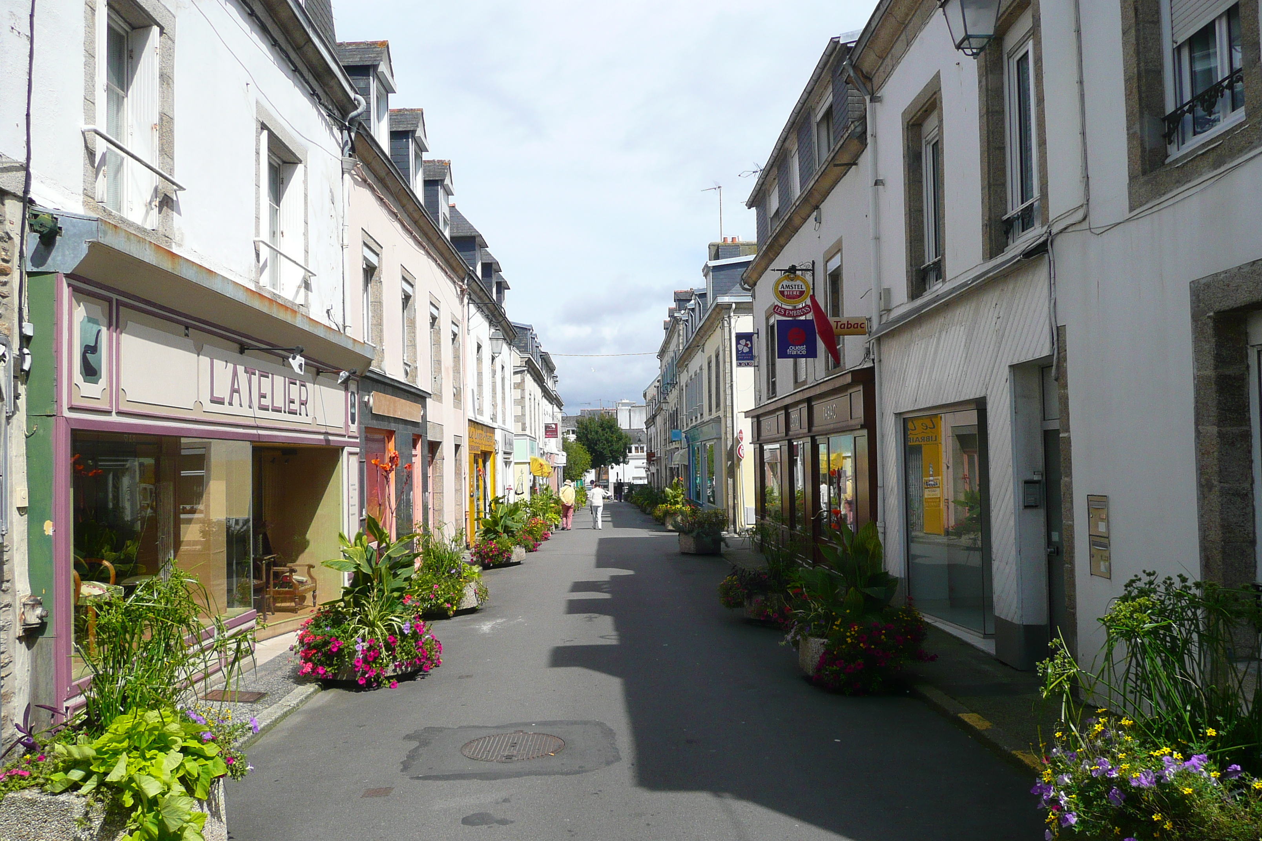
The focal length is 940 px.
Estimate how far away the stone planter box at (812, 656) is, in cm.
749.6
